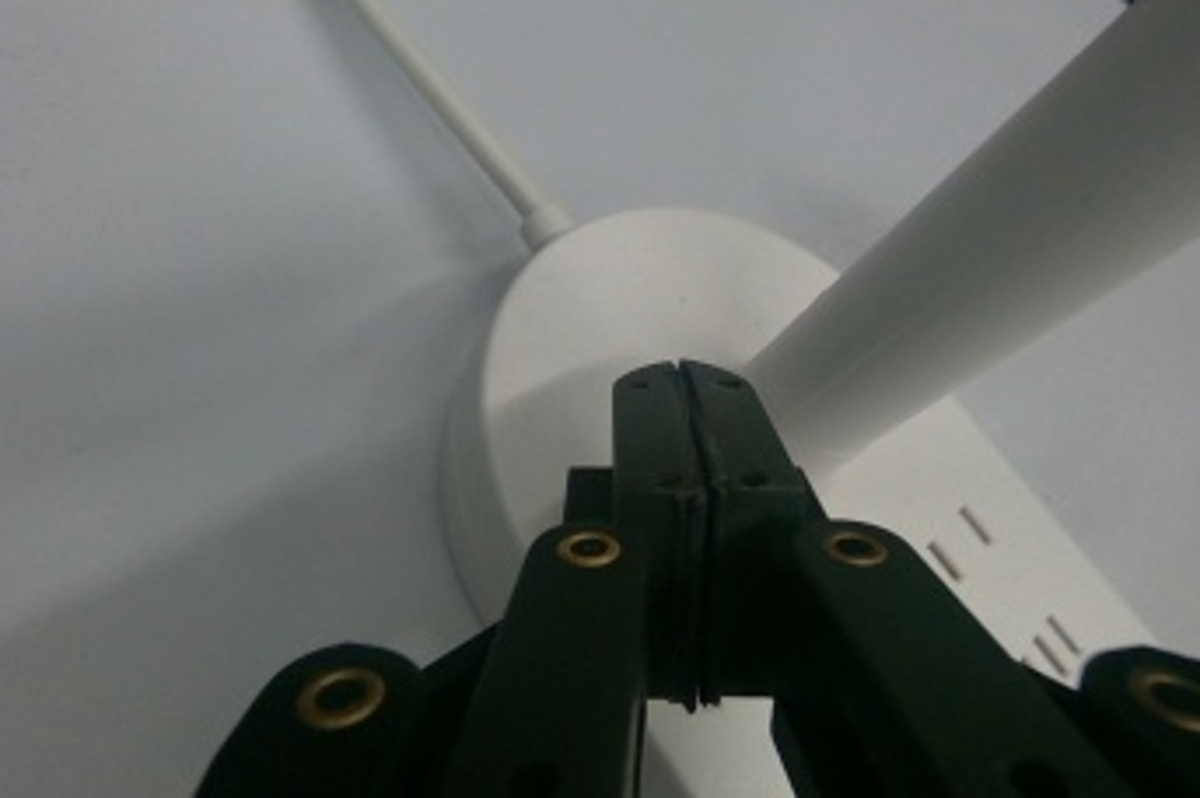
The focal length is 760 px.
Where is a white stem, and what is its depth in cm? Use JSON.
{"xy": [1191, 113], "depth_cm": 6.7}
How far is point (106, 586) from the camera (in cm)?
10.8
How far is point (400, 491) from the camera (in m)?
0.132
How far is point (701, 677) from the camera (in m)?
0.079
